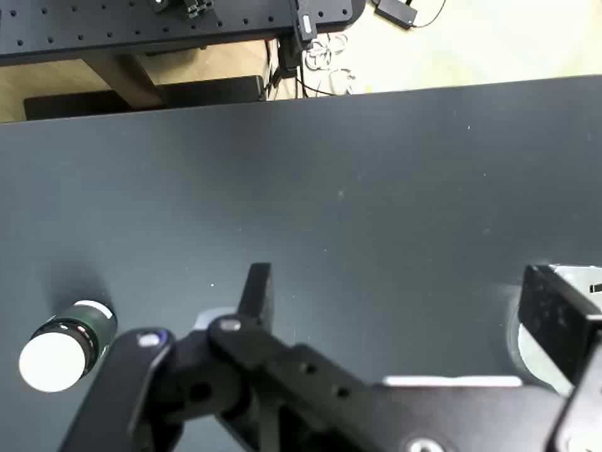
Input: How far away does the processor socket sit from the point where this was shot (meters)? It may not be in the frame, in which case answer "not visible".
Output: not visible
Input: Between the bottle and the spot at pixel column 283, row 351, which is at greater depth? It may not be in the frame, in which case answer "not visible".
Output: From the camera's viewpoint, the farther of the bottle and the spot at pixel column 283, row 351 is the bottle.
Input: The spot at pixel column 33, row 359 to the spot at pixel column 374, row 228, how far (meters)?
Output: The distance of the spot at pixel column 33, row 359 from the spot at pixel column 374, row 228 is about 0.40 meters.
Input: What's the distance from my viewpoint to the spot at pixel column 260, row 320 (meters)?
Output: Relative to the camera, the spot at pixel column 260, row 320 sits at a depth of 0.12 meters.
